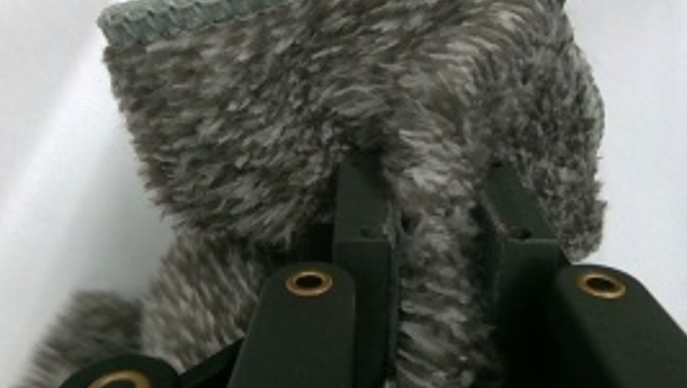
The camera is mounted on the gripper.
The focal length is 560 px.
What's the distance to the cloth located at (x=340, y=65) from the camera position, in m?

0.094 m.

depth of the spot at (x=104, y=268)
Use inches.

6.6 in.

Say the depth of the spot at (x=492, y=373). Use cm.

8.0 cm.

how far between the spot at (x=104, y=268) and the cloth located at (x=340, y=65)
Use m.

0.111 m.

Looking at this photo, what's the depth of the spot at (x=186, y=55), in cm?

9.1 cm.

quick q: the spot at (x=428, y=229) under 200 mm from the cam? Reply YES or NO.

YES.

